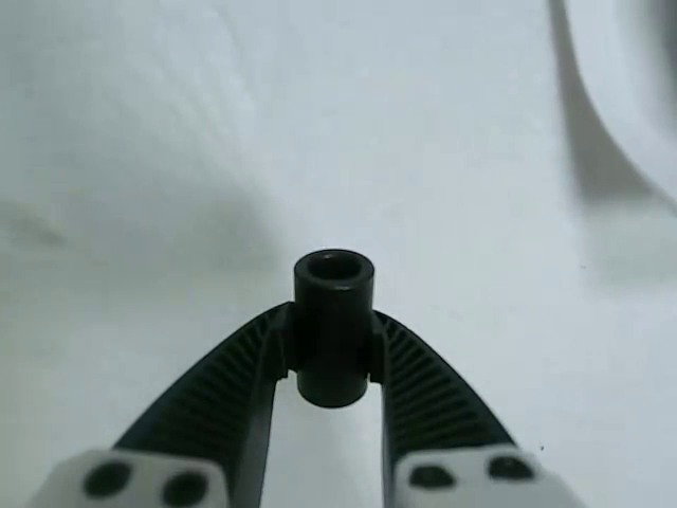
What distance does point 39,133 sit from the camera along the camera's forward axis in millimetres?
155

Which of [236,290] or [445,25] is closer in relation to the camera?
[445,25]

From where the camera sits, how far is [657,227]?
6.45 inches

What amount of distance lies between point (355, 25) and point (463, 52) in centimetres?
3.4

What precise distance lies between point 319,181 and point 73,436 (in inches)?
5.48

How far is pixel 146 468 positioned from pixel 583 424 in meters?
0.17

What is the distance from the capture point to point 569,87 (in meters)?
0.15

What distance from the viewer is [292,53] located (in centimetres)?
14.8

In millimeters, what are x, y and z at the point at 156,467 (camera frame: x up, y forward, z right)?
(-32, 72, -29)

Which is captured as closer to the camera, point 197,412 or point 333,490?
point 197,412

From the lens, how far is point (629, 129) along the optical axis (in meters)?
0.14

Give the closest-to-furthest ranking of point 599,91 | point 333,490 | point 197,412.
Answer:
point 197,412, point 599,91, point 333,490

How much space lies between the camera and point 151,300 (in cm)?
17.1

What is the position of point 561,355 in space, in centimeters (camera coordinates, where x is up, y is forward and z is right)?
(-3.7, 17.7, 7.9)

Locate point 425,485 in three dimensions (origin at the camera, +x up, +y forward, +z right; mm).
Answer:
(-34, 71, 11)

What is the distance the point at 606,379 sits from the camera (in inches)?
7.10

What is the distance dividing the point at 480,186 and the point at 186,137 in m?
0.10

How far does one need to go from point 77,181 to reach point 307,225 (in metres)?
0.08

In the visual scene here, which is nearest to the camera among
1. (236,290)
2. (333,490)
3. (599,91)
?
(599,91)

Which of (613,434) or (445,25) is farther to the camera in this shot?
(613,434)

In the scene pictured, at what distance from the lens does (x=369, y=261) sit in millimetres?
126

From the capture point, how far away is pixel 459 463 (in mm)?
74

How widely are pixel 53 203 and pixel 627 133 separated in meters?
0.19
